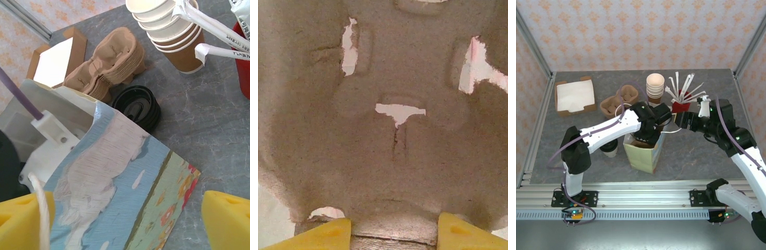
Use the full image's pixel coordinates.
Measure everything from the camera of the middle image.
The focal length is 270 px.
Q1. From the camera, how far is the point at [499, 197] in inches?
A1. 3.7

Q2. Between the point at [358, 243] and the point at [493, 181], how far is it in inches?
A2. 2.1

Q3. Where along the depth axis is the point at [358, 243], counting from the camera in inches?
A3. 3.4

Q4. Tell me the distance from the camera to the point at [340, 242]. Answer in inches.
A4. 2.8

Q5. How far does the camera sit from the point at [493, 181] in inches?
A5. 3.8

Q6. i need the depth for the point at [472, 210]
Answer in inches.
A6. 3.8

